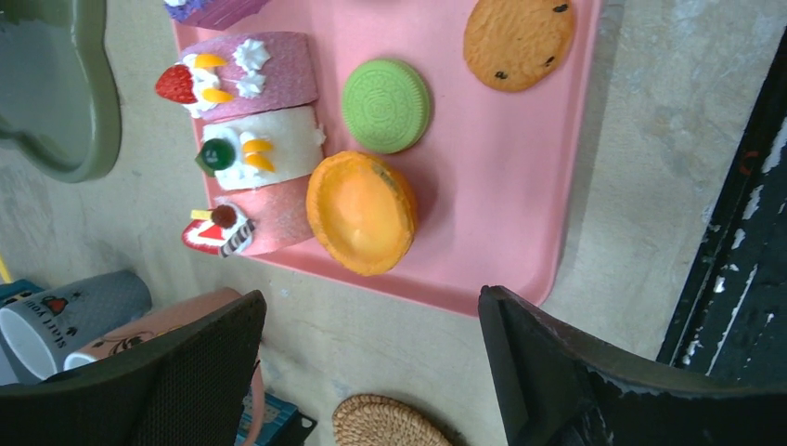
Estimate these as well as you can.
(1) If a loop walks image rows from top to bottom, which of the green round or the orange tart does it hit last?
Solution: The orange tart.
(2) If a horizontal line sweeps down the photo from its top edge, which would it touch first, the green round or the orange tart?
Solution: The green round.
